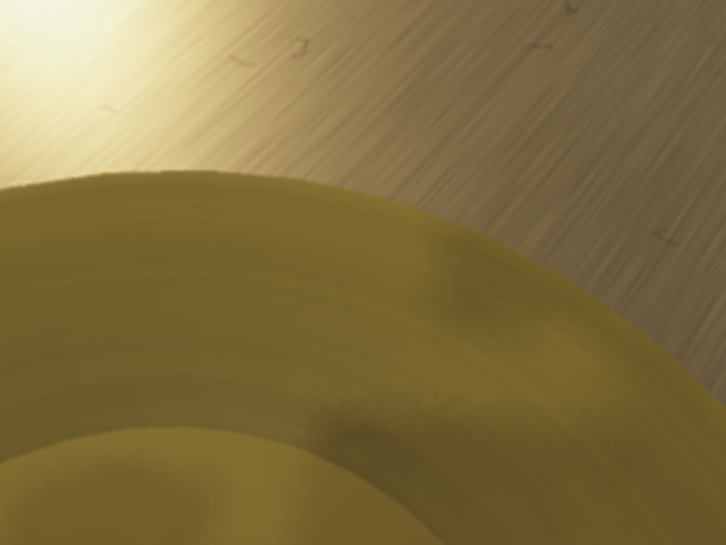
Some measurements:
### How far away does the spot at pixel 99,520 sit from the point where this was shot, in centimeters? Round it. Tell me briefly.
Approximately 14cm.

### hey which is further back, the spot at pixel 120,141 or the spot at pixel 292,444
Tell me briefly.
That's the spot at pixel 120,141.

### Looking at this photo, what's the depth of the spot at pixel 504,500, in centimeters? Round it. Tell me briefly.
Around 14cm.

### How distant is the spot at pixel 651,449 from the spot at pixel 99,520, in centimeters? Round it. Tell me briefly.
Just about 7cm.

